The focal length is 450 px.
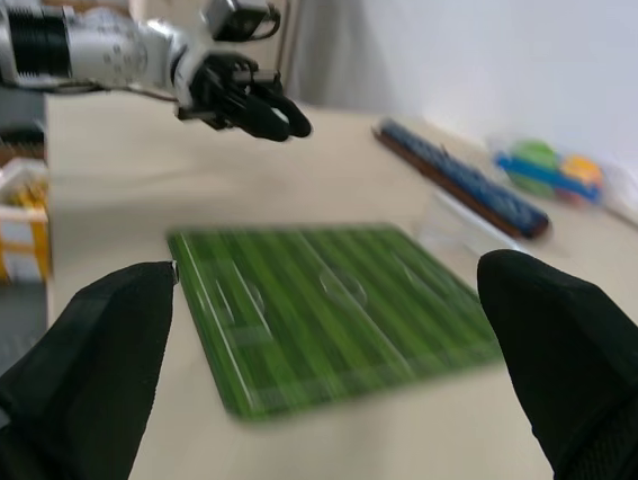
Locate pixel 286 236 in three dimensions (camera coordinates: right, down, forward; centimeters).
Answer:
(-3.0, -0.4, 40.0)

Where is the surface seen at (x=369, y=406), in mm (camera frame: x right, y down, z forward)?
(28, 92, 245)

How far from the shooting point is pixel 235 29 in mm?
387

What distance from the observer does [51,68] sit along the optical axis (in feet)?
1.138

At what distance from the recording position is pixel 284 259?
0.363m

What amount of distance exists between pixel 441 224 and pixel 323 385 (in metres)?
0.308

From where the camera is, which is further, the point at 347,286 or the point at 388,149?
the point at 388,149

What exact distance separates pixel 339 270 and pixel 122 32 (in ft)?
0.898

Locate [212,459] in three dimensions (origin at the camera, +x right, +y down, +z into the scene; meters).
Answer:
(-0.048, 0.099, 0.197)

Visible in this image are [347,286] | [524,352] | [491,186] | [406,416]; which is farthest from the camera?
[491,186]

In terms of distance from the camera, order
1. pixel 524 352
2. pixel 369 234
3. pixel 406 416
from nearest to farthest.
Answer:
pixel 524 352 < pixel 406 416 < pixel 369 234

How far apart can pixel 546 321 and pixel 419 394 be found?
7.92 inches

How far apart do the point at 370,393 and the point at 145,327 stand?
0.645ft

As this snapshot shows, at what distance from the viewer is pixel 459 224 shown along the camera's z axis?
0.518 meters

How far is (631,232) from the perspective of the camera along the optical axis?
641 mm

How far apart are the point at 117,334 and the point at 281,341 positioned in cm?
21.2

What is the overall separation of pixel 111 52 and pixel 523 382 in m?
0.397

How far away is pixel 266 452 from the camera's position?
0.677ft

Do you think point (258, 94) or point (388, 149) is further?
point (388, 149)

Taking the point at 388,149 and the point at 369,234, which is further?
the point at 388,149

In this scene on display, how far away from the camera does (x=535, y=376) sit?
0.081 metres

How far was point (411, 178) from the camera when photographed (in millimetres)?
645

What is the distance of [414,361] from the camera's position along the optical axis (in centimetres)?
28.6
